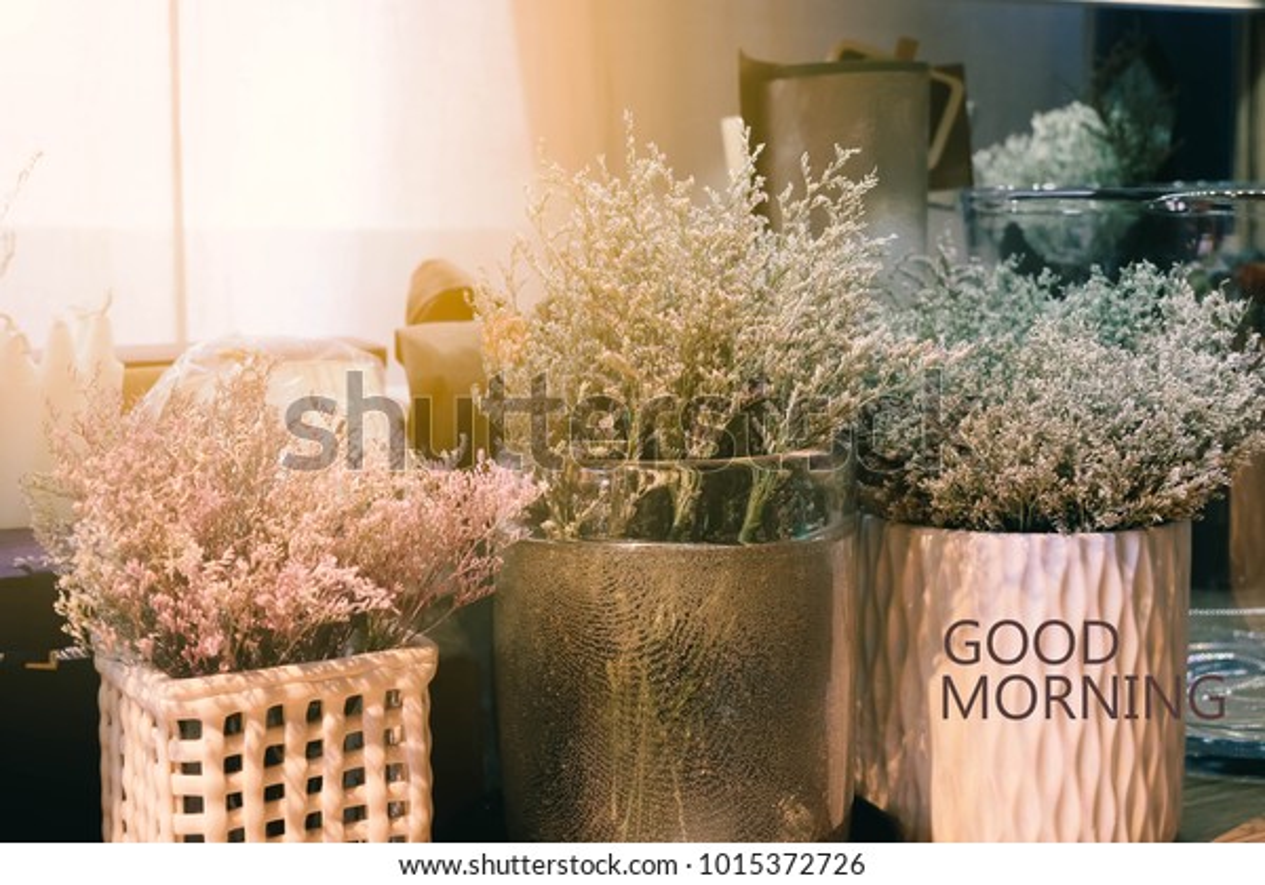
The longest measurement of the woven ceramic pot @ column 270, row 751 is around 13.1 centimetres.
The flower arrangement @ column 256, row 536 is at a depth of 88.6 centimetres.
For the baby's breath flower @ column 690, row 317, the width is 17.3 centimetres.
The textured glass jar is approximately 15.0 centimetres in width.
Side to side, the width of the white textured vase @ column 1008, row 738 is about 14.6 centimetres.
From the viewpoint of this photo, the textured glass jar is 91.6 centimetres away.
